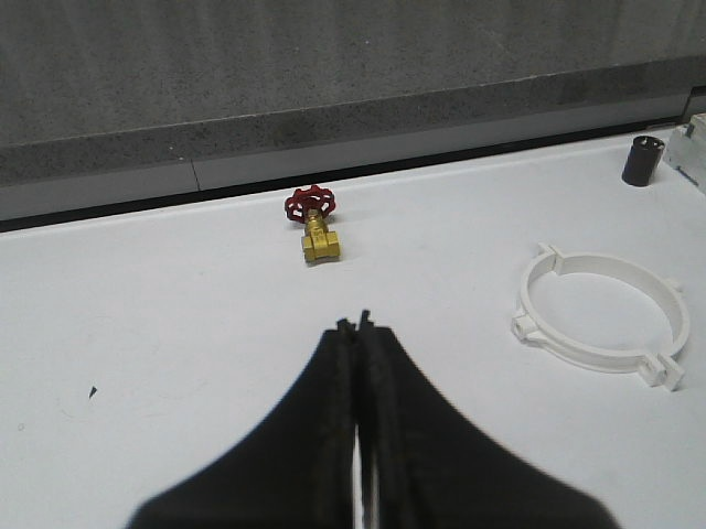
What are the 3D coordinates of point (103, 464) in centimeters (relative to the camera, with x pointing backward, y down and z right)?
(-37.5, 15.4, -17.2)

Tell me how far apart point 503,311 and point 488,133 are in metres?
0.25

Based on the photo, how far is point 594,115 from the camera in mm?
647

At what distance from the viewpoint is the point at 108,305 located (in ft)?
1.60

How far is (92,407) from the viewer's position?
41.0 centimetres

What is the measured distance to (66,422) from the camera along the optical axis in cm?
40.1

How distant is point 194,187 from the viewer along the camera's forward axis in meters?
0.60

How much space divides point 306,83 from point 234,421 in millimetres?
371

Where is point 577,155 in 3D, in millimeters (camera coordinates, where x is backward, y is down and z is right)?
(-642, -99, 264)

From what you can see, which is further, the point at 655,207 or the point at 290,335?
the point at 655,207

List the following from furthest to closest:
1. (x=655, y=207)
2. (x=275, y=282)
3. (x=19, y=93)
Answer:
(x=19, y=93)
(x=655, y=207)
(x=275, y=282)

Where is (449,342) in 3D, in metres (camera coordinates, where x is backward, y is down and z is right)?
(-0.442, 0.084, 0.078)

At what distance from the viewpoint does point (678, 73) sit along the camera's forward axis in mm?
631

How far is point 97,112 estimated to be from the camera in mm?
561

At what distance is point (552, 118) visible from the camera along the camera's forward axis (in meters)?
0.64

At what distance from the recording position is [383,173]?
0.64 metres

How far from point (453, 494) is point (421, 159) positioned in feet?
1.97

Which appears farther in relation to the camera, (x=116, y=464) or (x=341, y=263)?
(x=341, y=263)

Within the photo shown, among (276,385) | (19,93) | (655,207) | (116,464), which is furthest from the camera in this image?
(19,93)

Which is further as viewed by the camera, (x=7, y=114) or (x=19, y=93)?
(x=19, y=93)

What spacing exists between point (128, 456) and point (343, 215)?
303 millimetres

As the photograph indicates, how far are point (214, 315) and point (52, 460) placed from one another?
156 millimetres

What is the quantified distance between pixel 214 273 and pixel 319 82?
24.5 cm
